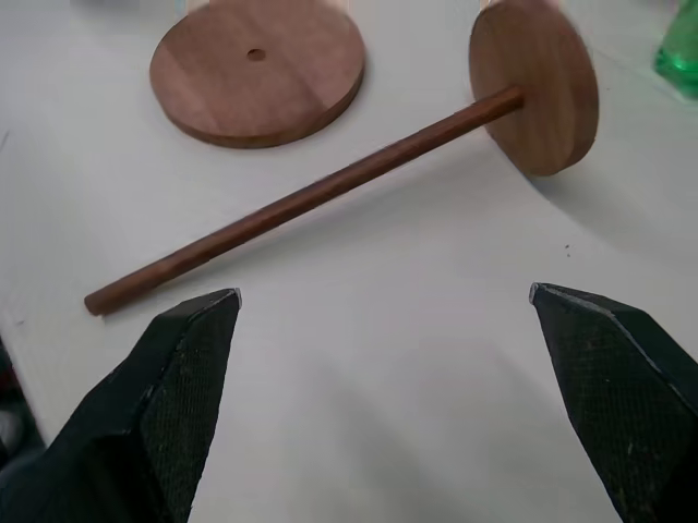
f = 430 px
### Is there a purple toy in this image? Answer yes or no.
no

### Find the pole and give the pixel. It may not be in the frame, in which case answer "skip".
column 304, row 201

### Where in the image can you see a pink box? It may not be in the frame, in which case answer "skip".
skip

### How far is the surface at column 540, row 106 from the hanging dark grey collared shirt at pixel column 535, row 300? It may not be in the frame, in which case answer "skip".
skip

